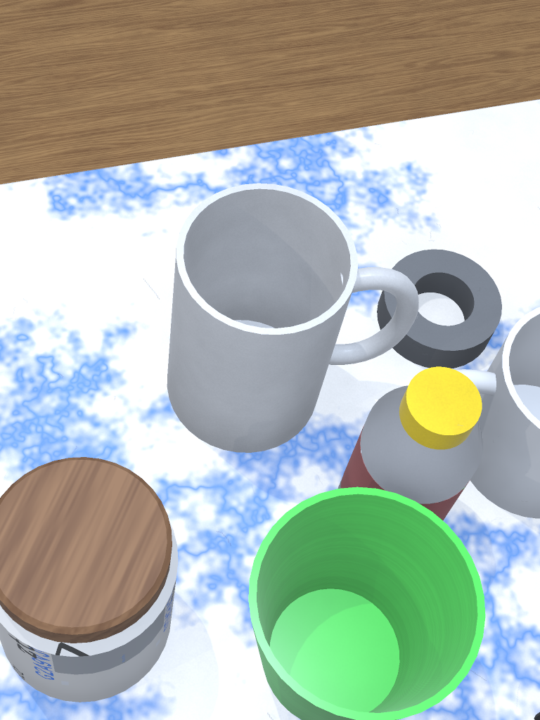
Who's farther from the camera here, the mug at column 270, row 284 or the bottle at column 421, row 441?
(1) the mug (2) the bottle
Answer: (1)
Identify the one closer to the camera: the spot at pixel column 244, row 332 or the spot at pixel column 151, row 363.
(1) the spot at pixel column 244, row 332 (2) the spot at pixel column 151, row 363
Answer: (1)
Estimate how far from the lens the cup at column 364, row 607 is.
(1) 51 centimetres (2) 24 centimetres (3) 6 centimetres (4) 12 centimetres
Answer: (1)
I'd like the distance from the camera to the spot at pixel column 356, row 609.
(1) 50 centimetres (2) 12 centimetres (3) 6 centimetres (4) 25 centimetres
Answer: (1)
